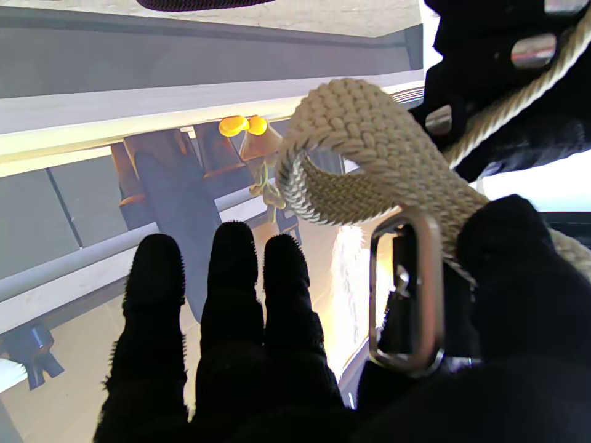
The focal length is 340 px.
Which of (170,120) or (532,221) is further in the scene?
(170,120)

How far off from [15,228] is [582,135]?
1.393ft

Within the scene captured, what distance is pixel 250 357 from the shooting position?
8.9cm

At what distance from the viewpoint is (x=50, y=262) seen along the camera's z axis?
1.052 feet

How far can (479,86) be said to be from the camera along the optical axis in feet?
0.527

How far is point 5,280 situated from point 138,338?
293 millimetres

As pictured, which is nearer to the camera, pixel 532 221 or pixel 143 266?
pixel 532 221

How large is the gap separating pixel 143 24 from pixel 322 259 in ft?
1.479

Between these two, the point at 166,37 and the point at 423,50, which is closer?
the point at 166,37

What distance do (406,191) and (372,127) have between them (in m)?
0.020

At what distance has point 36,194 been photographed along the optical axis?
0.317m

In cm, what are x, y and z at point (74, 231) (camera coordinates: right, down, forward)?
(-22.6, 1.0, 33.7)

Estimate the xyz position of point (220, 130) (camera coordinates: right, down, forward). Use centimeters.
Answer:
(-10.9, -13.0, 48.1)

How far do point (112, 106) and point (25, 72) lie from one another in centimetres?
8.1

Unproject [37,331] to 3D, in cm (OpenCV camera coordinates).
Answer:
(-24.2, 10.4, 30.9)

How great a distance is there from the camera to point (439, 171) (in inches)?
3.62

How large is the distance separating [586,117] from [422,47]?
105.8cm

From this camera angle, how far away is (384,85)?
2.903 feet

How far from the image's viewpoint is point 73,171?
0.341 meters

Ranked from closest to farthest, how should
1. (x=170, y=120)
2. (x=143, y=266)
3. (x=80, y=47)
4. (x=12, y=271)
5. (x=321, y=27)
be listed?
(x=143, y=266), (x=12, y=271), (x=80, y=47), (x=170, y=120), (x=321, y=27)

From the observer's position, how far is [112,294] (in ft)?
1.178

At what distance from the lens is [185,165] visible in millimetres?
434

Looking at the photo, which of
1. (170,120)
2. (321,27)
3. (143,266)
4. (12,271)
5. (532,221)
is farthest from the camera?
(321,27)
